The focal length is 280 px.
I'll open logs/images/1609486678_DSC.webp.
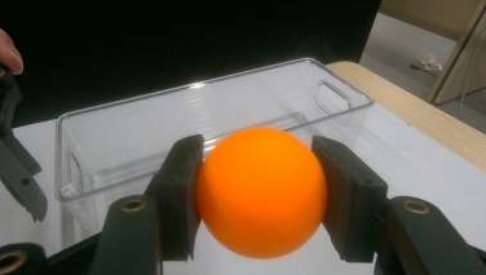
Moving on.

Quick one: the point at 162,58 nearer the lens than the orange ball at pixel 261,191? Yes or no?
No
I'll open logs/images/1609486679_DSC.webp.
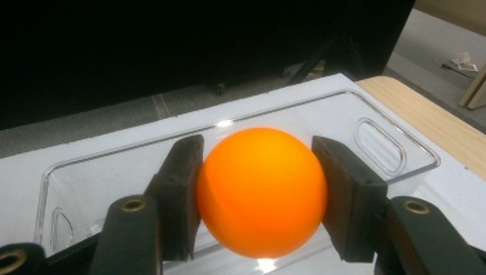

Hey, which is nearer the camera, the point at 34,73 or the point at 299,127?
The point at 299,127
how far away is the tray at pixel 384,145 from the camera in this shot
24.4 centimetres
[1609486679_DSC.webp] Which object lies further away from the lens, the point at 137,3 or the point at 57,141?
The point at 57,141
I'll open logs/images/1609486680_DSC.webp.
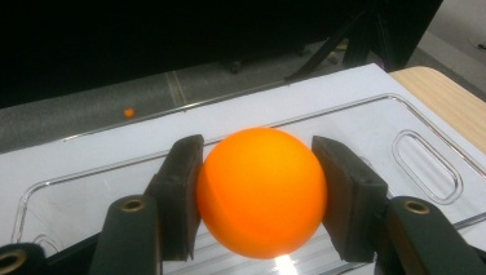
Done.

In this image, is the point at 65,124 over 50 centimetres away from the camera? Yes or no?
Yes
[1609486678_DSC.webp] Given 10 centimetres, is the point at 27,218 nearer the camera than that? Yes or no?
No
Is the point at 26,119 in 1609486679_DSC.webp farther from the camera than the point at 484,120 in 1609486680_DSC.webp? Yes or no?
Yes
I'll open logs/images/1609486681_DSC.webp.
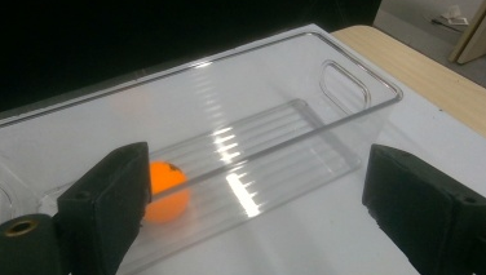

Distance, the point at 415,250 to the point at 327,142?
10.1 centimetres
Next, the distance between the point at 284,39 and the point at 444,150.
16.3 centimetres
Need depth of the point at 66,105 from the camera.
18.0 centimetres
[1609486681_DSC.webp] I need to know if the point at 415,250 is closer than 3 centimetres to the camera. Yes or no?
No
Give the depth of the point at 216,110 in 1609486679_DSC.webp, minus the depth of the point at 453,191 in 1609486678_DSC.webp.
8.3 centimetres
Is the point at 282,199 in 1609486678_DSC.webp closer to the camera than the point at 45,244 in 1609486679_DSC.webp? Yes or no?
Yes
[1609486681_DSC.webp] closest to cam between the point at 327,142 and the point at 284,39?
The point at 327,142
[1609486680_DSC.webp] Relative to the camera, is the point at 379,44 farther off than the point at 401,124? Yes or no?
Yes
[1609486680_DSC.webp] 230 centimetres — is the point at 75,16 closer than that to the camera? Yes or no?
Yes
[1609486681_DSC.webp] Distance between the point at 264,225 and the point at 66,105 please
15.7 centimetres
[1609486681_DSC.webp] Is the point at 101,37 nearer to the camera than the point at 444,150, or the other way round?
The point at 444,150
